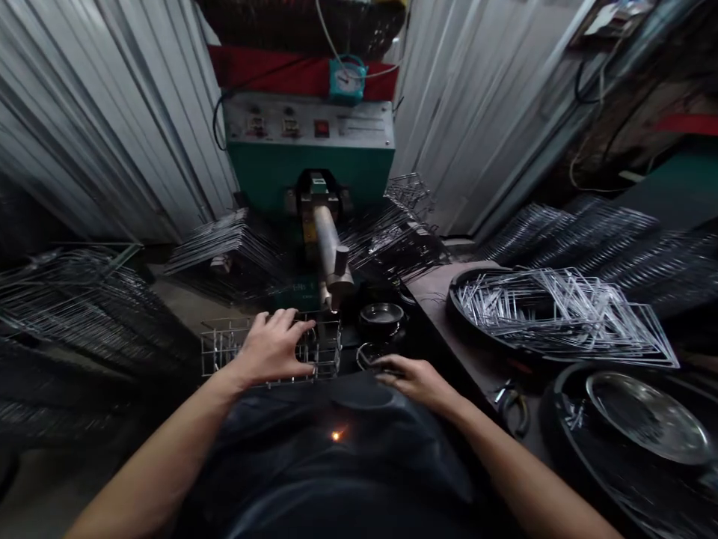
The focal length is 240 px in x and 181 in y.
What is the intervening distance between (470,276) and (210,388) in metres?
0.816

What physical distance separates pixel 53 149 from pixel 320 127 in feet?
3.693

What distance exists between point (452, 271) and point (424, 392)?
68.8 cm

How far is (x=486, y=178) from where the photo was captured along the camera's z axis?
1425 mm

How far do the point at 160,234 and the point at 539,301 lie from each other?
1.813 metres

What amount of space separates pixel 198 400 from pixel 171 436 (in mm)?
42

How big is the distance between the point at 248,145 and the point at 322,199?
201mm

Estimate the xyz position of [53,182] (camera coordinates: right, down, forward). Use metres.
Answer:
(-1.295, -0.488, 0.945)

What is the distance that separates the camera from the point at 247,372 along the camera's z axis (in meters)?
0.285

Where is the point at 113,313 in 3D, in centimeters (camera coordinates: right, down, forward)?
(-65.9, 15.6, 59.6)

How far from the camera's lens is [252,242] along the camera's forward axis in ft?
1.617

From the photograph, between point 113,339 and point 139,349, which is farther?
point 139,349

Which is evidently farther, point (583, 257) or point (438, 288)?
point (583, 257)

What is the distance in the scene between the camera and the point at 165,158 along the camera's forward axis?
3.074 ft

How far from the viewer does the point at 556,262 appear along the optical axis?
1358 millimetres

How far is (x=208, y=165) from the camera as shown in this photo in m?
1.008

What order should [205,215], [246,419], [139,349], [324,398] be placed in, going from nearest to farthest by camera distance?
[246,419] → [324,398] → [139,349] → [205,215]

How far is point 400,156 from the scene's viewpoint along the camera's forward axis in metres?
1.172

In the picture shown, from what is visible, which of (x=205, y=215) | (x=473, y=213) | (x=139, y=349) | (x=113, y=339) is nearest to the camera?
(x=113, y=339)

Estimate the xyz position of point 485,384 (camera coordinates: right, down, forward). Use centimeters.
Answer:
(30.1, 36.7, 58.0)

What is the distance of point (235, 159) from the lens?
495 millimetres

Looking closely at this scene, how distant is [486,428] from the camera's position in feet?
0.961

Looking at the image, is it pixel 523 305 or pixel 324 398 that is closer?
pixel 324 398
